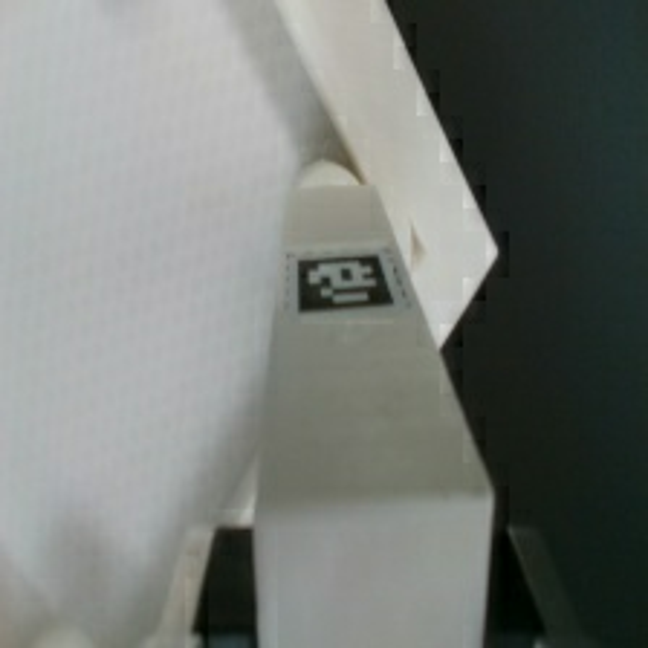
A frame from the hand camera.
Given 0.079 meters, is pixel column 47, row 195 nearer the camera than that? True or false?

false

distance pixel column 591, row 41 and pixel column 70, row 131
Tell me briefly.

0.214 meters or so.

Please estimate how far pixel column 365, row 227 lies from pixel column 313, row 614. Tell me briefly.

Looks like 0.067 meters.

Which is at less depth: pixel column 70, row 131 or pixel column 313, row 614? Tell me briefly.

Pixel column 313, row 614 is nearer.

What's the z-distance of pixel column 345, row 177 from the camera? Tell me briefly.

I'd estimate 0.172 meters.

Is it the case that pixel column 591, row 41 is closer to the camera than pixel column 365, row 227? True or false?

false

Now find how far pixel column 47, row 195 is from pixel column 345, row 177. Tell me briefly.

Around 0.117 meters, point to point.

